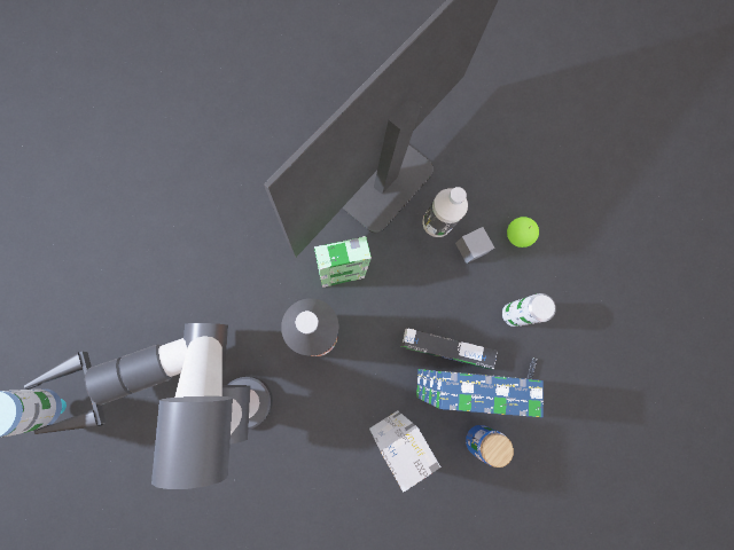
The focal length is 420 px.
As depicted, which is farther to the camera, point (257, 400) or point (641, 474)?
point (641, 474)

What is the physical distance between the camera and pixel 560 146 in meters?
1.00

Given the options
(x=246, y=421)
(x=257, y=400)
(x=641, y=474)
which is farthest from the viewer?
(x=641, y=474)

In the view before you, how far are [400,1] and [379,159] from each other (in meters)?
0.53

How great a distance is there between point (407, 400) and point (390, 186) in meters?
0.47

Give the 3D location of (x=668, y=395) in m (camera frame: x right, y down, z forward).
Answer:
(0.649, 0.261, 0.899)

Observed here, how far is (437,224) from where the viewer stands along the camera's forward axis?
0.86 metres

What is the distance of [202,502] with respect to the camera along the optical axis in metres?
0.79

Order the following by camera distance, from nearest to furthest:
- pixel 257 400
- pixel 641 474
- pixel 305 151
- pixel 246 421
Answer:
pixel 305 151 < pixel 246 421 < pixel 257 400 < pixel 641 474

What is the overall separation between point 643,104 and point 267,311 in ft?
3.42

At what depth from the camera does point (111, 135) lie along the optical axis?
92.3 centimetres

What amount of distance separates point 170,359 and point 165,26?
0.79 meters

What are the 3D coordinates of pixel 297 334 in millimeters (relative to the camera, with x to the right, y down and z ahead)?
(-99, 84, 595)

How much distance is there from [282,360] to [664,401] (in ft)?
2.69

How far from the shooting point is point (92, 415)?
695mm

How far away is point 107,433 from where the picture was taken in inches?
31.65

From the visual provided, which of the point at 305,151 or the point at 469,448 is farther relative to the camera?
the point at 469,448

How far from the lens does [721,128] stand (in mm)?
1044

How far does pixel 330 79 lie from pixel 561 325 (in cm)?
77.4

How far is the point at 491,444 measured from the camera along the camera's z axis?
0.76 meters

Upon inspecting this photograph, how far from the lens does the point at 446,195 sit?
2.632 ft

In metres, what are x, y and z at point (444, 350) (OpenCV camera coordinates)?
(0.156, 0.151, 0.839)
